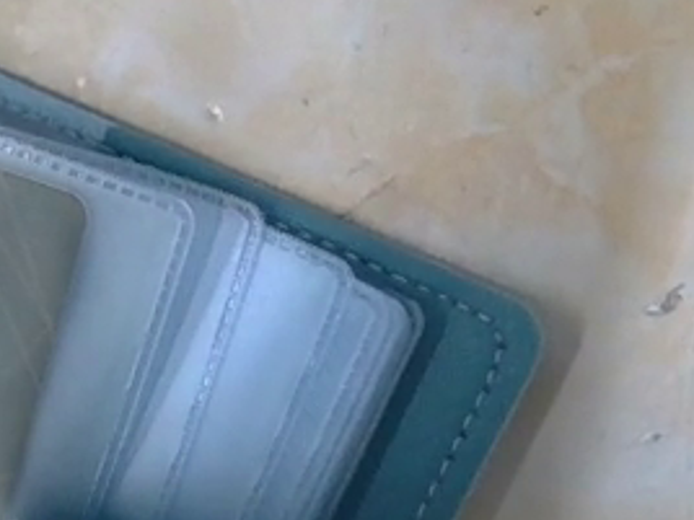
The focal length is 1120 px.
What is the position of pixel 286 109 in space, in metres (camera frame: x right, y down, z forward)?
(-0.008, -0.018, 0.139)

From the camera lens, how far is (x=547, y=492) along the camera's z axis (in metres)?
0.135

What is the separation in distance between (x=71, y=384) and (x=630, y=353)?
6.4cm

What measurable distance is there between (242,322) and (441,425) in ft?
0.084

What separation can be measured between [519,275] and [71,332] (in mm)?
52

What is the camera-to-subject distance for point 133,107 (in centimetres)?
14.3

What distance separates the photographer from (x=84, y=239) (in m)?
0.131

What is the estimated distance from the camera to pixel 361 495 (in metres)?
0.134

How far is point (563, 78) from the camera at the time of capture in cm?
13.2

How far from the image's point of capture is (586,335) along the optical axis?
133 millimetres

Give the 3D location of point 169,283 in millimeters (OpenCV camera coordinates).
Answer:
(-21, 3, 133)

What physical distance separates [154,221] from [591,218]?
4.8 centimetres

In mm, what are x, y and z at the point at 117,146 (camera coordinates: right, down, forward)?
(-29, -15, 142)

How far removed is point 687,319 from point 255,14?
0.195 ft

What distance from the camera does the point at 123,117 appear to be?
5.64 inches

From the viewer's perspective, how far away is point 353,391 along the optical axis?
13.3 cm

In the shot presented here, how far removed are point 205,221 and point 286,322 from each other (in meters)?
0.015

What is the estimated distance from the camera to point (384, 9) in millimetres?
135
